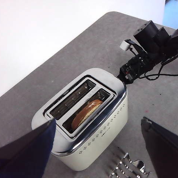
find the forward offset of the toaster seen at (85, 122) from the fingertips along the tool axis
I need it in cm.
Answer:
22.6
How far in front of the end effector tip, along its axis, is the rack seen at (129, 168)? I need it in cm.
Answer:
26.1
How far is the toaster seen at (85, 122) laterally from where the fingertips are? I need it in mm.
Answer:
31 to the left
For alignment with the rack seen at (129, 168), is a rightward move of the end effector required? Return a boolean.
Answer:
True
